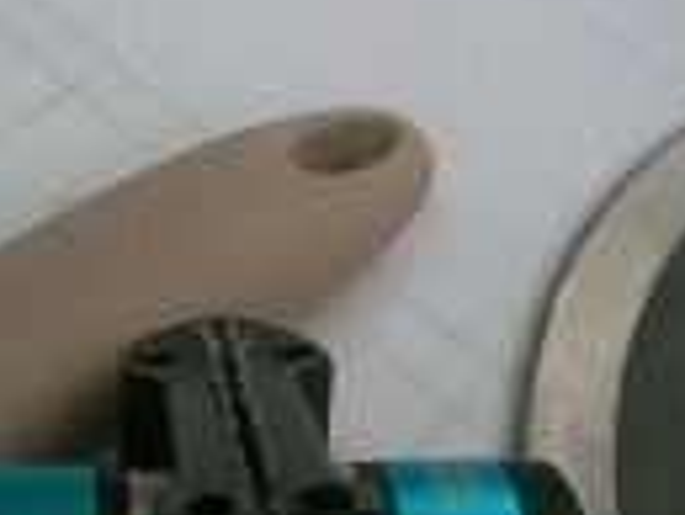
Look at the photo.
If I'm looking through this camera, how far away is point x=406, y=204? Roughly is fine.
5 inches
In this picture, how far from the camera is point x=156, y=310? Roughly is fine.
4 inches
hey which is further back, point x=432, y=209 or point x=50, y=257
point x=432, y=209
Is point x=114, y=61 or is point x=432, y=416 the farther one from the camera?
point x=114, y=61
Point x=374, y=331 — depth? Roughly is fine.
5 inches
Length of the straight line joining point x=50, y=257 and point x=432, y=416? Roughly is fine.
2 inches
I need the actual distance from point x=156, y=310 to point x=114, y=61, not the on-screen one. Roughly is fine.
2 inches
